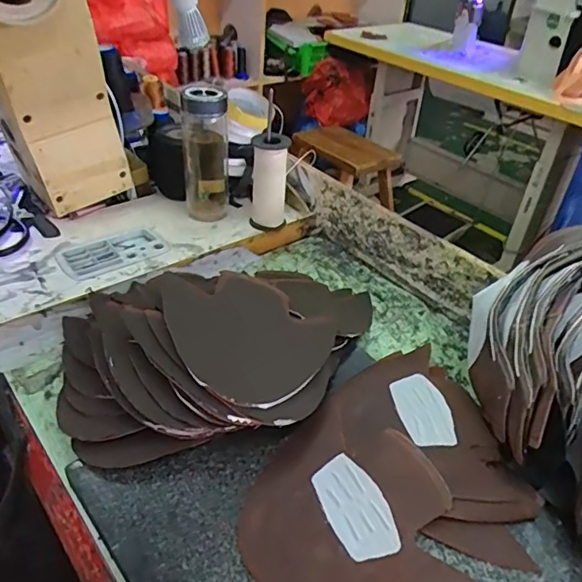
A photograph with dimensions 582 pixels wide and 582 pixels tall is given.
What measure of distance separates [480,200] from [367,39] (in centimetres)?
79.4

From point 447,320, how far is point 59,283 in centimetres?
52.6

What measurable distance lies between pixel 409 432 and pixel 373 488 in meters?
0.07

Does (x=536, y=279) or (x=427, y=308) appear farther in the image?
(x=427, y=308)

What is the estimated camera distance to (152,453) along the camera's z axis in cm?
47.4

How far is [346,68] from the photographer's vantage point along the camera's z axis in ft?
6.38

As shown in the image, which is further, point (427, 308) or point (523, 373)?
point (427, 308)

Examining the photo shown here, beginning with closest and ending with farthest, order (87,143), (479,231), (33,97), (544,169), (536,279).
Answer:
1. (536,279)
2. (33,97)
3. (87,143)
4. (544,169)
5. (479,231)

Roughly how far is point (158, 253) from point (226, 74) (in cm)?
123.9

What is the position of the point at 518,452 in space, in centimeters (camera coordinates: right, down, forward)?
(20.9, 14.9, 47.1)

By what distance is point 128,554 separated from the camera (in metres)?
0.41

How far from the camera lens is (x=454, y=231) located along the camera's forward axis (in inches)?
81.31

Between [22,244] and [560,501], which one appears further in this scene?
[22,244]

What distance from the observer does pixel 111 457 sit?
1.551ft

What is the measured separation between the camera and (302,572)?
1.357ft

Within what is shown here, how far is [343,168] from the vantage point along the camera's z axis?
1601mm

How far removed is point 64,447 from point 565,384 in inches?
19.25

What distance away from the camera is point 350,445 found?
49.3cm

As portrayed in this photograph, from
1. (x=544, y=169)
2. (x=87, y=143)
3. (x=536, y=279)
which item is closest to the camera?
(x=536, y=279)

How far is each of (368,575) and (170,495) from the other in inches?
7.12

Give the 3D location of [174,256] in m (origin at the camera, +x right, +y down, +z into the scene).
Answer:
(-0.168, -0.050, 0.739)

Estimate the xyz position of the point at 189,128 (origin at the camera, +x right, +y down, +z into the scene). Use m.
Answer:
(-0.154, -0.246, 0.777)

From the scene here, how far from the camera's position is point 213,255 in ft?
2.49
